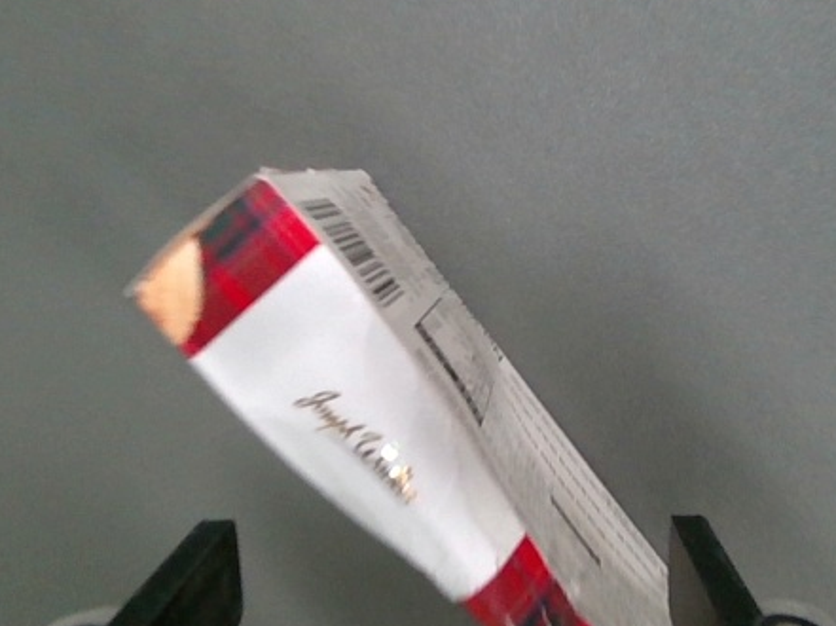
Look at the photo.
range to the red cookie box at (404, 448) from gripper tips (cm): 2.6
